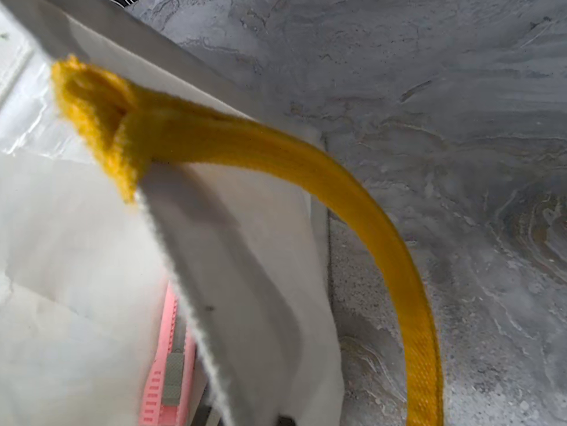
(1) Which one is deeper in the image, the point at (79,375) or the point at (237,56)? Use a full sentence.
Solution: Of the point at (237,56) and the point at (79,375), the one with the larger depth is the point at (237,56).
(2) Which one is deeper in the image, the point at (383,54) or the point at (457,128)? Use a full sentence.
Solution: Of the point at (457,128) and the point at (383,54), the one with the larger depth is the point at (383,54).
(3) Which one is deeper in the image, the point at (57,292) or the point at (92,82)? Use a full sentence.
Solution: Of the point at (92,82) and the point at (57,292), the one with the larger depth is the point at (57,292).
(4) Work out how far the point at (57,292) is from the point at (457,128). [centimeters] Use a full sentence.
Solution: Measured in 3D, the distance from the point at (57,292) to the point at (457,128) is 28.3cm.
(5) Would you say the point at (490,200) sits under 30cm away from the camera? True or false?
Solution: true
